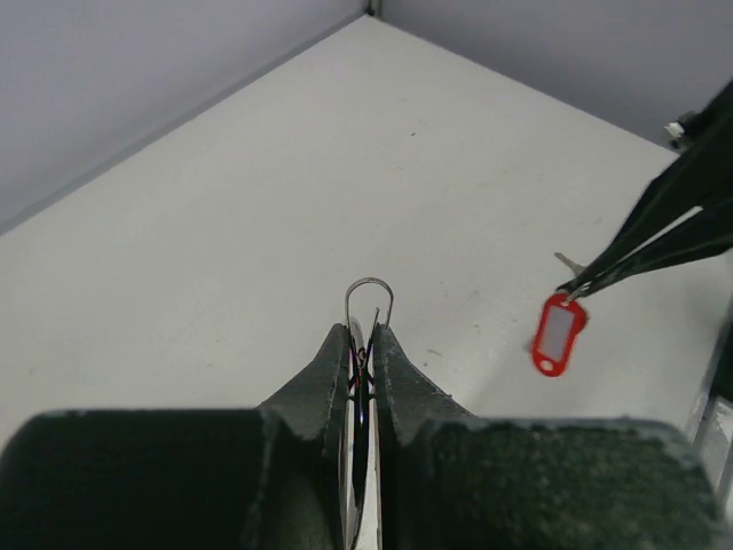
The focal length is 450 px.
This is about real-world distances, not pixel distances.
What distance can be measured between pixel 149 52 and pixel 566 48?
614 millimetres

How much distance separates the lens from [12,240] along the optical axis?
50.7 cm

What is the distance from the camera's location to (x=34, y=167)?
526 millimetres

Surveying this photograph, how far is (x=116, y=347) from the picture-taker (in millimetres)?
442

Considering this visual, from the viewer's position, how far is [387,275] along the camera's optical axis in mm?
505

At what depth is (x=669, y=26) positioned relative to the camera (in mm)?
612

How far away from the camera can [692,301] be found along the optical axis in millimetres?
503

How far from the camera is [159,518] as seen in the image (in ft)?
0.10

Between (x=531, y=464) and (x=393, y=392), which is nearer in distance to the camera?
(x=531, y=464)

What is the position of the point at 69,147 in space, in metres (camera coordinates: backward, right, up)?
(-0.545, -0.365, 0.162)

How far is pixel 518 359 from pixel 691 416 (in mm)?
172

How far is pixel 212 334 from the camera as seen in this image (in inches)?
17.89

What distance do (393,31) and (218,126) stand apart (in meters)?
0.38

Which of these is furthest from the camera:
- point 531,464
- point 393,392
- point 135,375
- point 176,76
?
point 176,76

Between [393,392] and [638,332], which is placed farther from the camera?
[638,332]

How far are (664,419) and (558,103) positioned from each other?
0.49 meters

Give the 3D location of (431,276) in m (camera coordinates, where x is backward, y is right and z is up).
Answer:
(-0.506, 0.072, 0.003)
